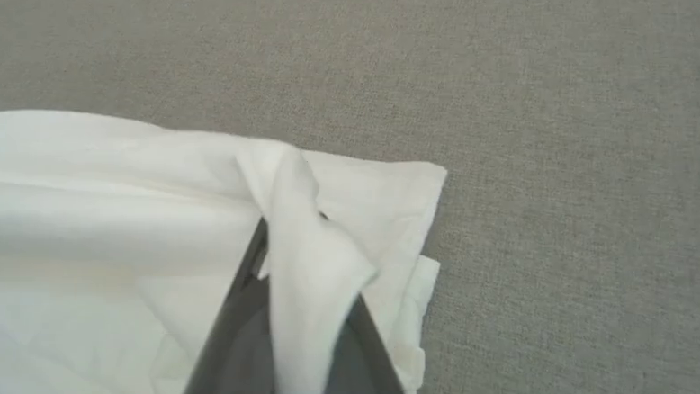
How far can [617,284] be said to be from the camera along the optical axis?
0.202 m

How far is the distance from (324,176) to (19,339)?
18.6 centimetres

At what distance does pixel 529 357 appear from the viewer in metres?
0.193

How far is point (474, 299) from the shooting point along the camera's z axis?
207mm

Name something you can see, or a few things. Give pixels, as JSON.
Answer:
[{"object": "shirt", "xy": [62, 218]}]

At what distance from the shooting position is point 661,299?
0.649 feet

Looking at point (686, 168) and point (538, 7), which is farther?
point (538, 7)

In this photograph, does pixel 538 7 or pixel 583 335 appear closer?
pixel 583 335

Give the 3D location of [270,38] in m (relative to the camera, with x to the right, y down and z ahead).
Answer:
(-0.058, -0.117, 0.317)

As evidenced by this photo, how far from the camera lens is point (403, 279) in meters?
0.200

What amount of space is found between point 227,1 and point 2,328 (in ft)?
0.960

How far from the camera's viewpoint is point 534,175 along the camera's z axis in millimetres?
232

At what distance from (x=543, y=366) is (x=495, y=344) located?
0.019 meters

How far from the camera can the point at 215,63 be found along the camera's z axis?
0.312m

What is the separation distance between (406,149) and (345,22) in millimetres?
124

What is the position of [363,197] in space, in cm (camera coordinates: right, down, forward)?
(0.7, 0.0, 22.3)

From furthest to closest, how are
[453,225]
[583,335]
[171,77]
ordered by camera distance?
[171,77], [453,225], [583,335]

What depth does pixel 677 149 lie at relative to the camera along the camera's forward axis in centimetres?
23.0
